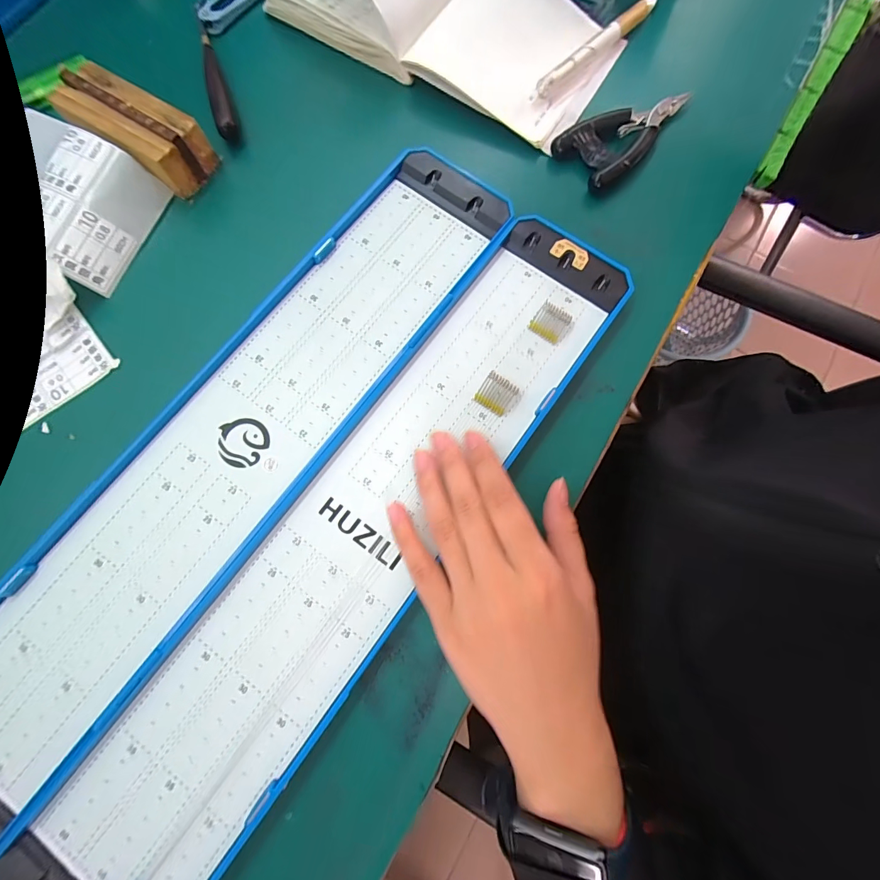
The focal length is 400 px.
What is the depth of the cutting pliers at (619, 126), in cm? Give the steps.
Edges: (588, 183), (689, 95)
True size parallel to the image plane ~ 9.3 cm
Size in pixels = sqrt((689 - 588)**2 + (183 - 95)**2) = 134 px
Distance from the camera = focal length * true size / size in pixels = 400 * 9.3 / 134 = 27.8 cm
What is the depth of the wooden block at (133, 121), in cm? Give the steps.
Edges: (60, 72), (211, 175)
True size parallel to the image plane ~ 12.0 cm
Size in pixels = sqrt((211 - 60)**2 + (175 - 72)**2) = 183 px
Distance from the camera = focal length * true size / size in pixels = 400 * 12.0 / 183 = 26.2 cm
